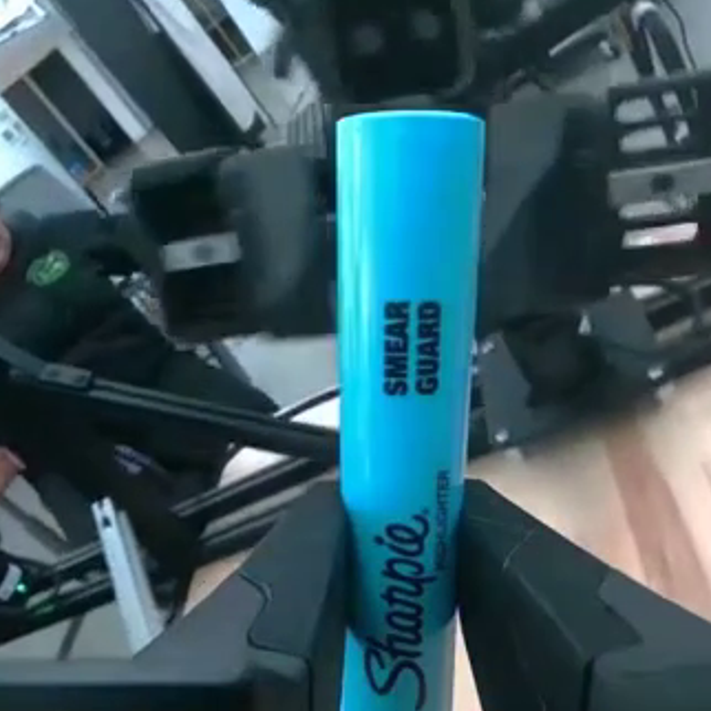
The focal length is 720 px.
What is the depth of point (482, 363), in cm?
51.7
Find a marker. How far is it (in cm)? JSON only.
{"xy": [407, 153], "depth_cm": 7.9}
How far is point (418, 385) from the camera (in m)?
0.086
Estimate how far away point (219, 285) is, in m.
0.244
